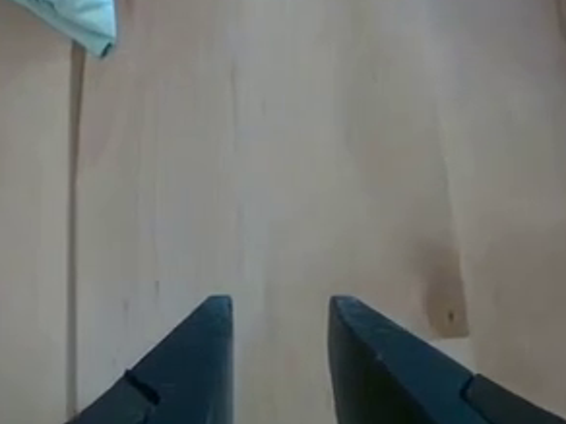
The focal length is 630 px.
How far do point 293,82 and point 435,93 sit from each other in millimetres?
34

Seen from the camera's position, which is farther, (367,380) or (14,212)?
(14,212)

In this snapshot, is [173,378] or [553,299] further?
[553,299]

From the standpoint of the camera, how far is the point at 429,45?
0.516 feet

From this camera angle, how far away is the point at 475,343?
5.42 inches

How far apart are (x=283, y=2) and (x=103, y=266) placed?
0.257 ft

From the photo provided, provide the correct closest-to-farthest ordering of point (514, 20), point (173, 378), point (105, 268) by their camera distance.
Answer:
1. point (173, 378)
2. point (105, 268)
3. point (514, 20)

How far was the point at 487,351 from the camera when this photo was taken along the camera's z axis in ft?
0.451

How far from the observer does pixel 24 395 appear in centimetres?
12.9

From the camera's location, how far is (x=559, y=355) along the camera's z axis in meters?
0.138

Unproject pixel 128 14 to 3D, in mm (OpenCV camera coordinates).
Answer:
(-39, -49, 155)

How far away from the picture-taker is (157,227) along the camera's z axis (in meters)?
0.141

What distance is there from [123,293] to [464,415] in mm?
88

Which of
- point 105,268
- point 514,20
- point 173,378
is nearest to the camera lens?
point 173,378

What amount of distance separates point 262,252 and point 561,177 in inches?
2.78

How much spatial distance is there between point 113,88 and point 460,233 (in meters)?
0.088

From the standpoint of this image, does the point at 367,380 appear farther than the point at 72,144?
No

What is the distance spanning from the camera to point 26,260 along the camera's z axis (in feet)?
0.450

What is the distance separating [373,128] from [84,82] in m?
0.070

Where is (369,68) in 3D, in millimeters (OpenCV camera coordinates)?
(20, -34, 155)

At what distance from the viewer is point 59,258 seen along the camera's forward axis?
13.8 cm

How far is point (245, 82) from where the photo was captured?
0.498 feet

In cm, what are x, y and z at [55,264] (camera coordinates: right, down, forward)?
(-5.1, 1.2, 13.7)
